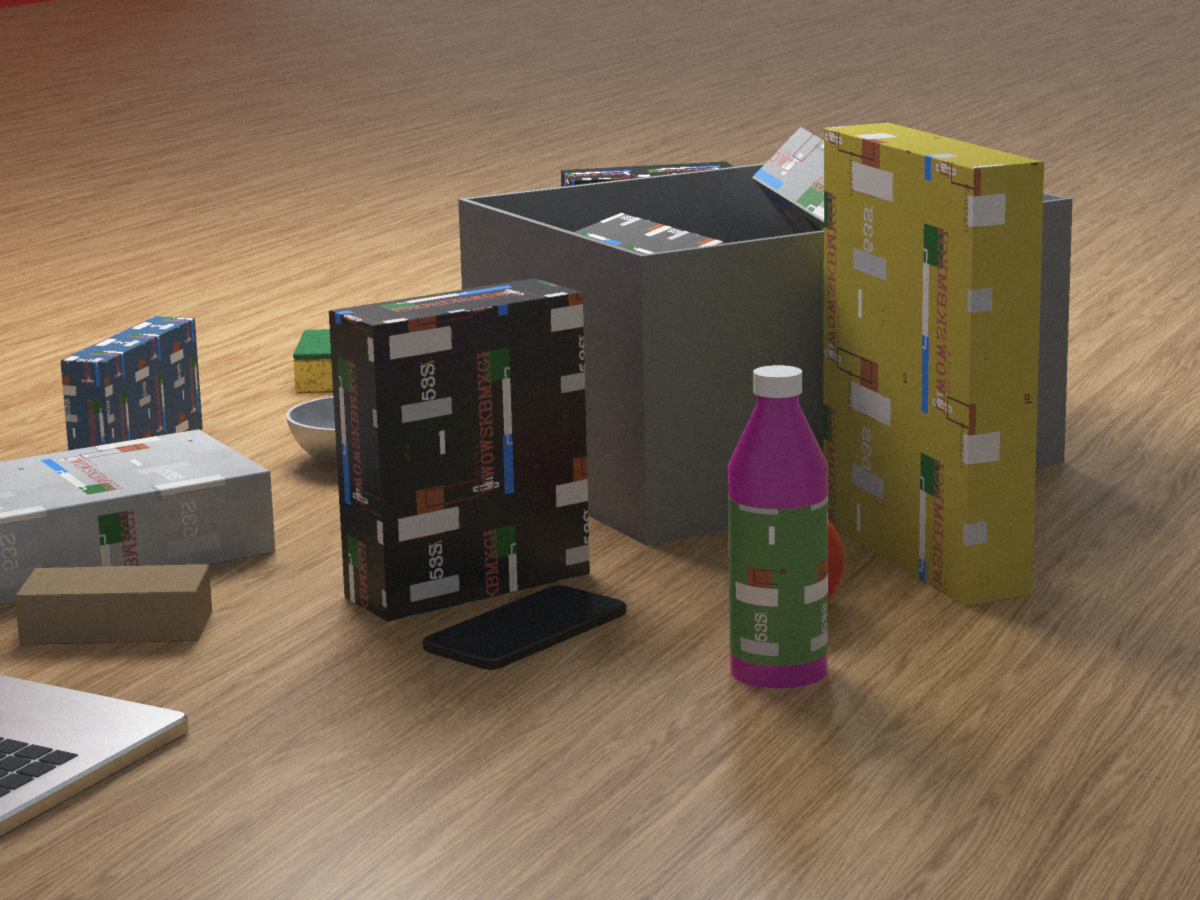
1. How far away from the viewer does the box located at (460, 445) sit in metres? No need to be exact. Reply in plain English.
Looks like 1.6 m.
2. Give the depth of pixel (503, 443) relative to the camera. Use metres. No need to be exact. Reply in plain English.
The depth is 1.6 m.
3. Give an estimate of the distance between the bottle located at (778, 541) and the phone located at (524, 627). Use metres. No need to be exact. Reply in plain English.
approx 0.2 m
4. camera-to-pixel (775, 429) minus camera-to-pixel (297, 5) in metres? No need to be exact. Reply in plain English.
Close to -4.7 m.
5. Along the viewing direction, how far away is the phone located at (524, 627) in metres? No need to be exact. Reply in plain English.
That's 1.6 m.
